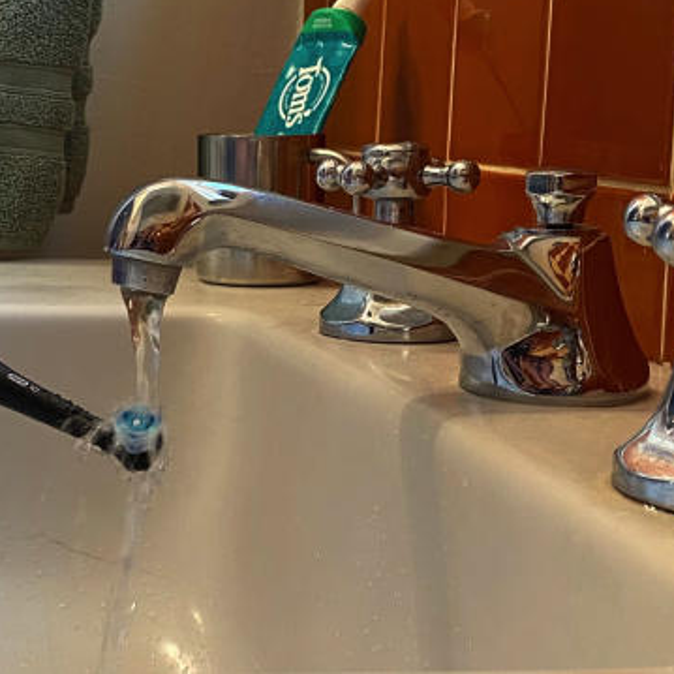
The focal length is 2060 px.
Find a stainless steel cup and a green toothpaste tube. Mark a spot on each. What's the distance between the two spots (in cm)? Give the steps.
Stainless steel cup: at (256, 175), depth ~ 118.2 cm
Green toothpaste tube: at (316, 66), depth ~ 123.5 cm
Gap in the image plane ~ 7.7 cm
Depth gap = 123.5 - 118.2 = 5.3 cm
Total distance = sqrt(gap in the image plane**2 + depth gap**2) = sqrt(7.7**2 + 5.3**2) = 9.3 cm
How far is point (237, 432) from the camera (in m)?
1.075
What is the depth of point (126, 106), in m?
1.426
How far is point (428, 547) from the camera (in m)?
0.858
